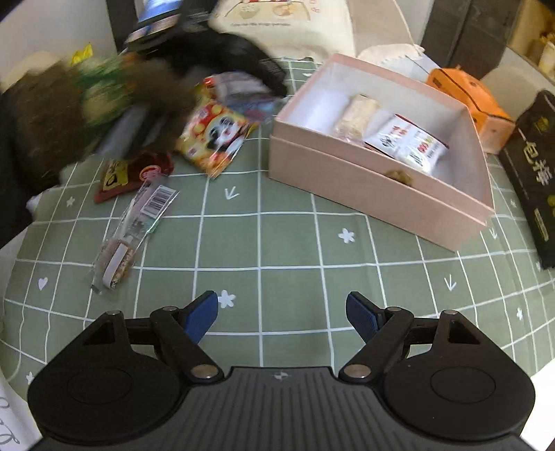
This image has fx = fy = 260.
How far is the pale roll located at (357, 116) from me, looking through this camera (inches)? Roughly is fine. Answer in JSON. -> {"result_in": 11}
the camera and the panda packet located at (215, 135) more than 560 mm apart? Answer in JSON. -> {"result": false}
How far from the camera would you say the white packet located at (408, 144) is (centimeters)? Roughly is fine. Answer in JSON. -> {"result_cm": 26}
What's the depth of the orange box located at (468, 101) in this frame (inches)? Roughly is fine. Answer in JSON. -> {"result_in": 11}
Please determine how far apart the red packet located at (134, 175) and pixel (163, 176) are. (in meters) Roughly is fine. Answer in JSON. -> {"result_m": 0.03}
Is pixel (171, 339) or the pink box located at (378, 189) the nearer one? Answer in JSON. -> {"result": "pixel (171, 339)"}
